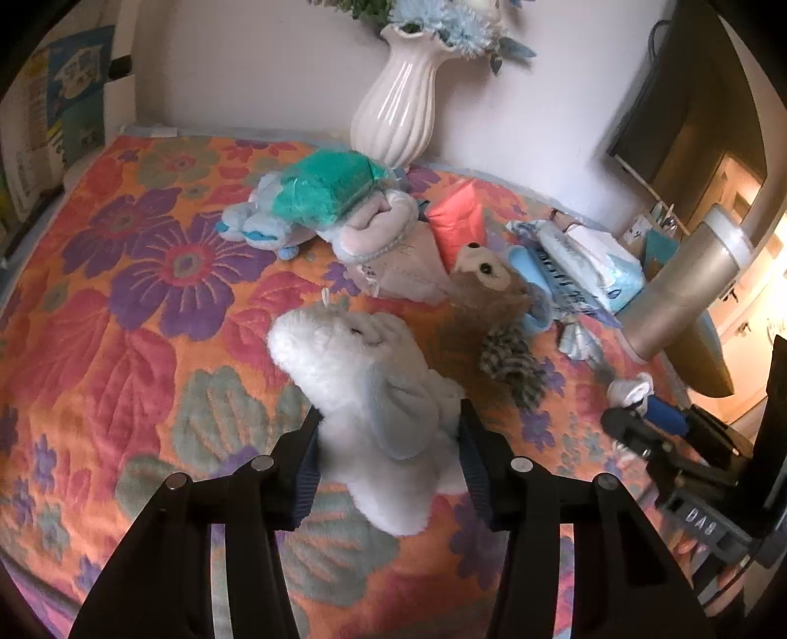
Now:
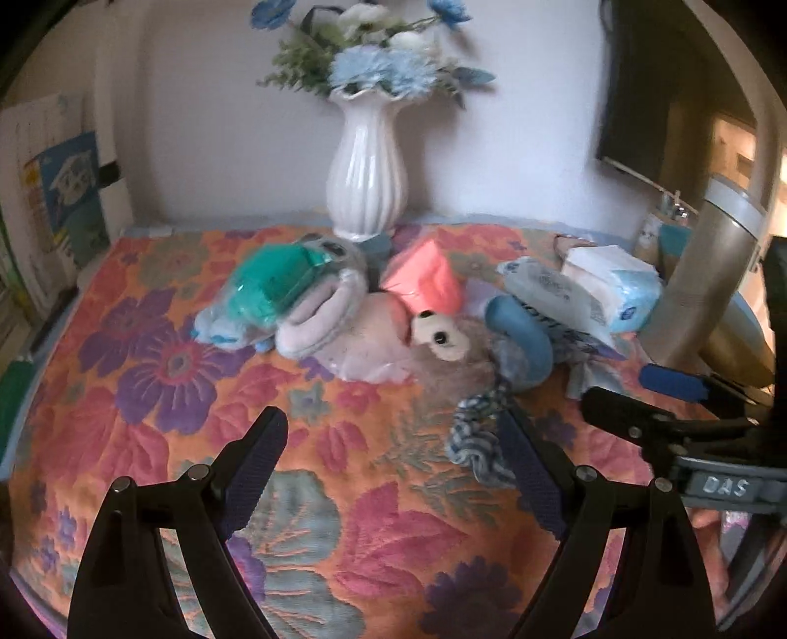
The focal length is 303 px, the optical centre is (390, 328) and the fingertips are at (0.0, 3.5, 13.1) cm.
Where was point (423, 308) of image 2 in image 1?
[466, 241]
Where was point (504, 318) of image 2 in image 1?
[517, 269]
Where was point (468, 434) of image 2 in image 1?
[504, 356]
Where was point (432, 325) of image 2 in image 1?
[479, 256]
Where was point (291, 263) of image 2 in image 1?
[357, 170]
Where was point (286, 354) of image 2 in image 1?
[343, 257]
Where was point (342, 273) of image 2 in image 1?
[389, 193]
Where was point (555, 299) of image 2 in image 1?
[573, 261]
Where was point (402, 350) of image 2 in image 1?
[444, 275]
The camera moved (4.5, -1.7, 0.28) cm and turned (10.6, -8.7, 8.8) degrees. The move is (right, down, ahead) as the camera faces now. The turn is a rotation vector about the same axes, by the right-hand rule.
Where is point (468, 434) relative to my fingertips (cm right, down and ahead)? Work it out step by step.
Match in image 1: (504, 356)
Lens distortion: small
With the camera's turn undone = (504, 356) rotated by (-10.6, 8.7, -8.8) degrees = (573, 395)
Parallax in x = 573 - 468 = 105 px
Pixels from centre = 573 - 390 = 183 px
Depth = (focal length * move right - pixels from centre * move ahead) / parallax = (303 * 4.5 - 183 * 0.28) / 105 = (1363.5 - 51.24) / 105 = 1312.26 / 105 = 12.5 cm
Right of the camera ≈ 3.4 cm
Down from the camera ≈ 4.7 cm
Offset = (right, down, depth) - fingertips = (3.4, 4.7, 12.5) - (0.0, 3.5, 13.1) = (3.4, 1.2, -0.6) cm
Between the fingers? maybe
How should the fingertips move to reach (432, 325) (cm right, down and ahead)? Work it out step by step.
Match in image 1: (479, 256)
Lens distortion: small
With the camera's turn undone = (479, 256) rotated by (-10.6, 8.7, -8.8) degrees = (520, 294)
Parallax in x = 520 - 432 = 88 px
Pixels from centre = 520 - 390 = 130 px
Depth = (focal length * move right - pixels from centre * move ahead) / parallax = (303 * 4.5 - 130 * 0.28) / 88 = (1363.5 - 36.4) / 88 = 1327.1 / 88 = 15.1 cm
Right of the camera = (x - centre x) * depth / focal length = (432 - 390) * 15.1 / 303 = 2.1 cm
Down from the camera = (y - centre y) * depth / focal length = (325 - 328) * 15.1 / 303 = -0.1 cm
Offset = (right, down, depth) - fingertips = (2.1, -0.1, 15.1) - (0.0, 3.5, 13.1) = (2.1, -3.6, 2.0) cm
Between the fingers? no
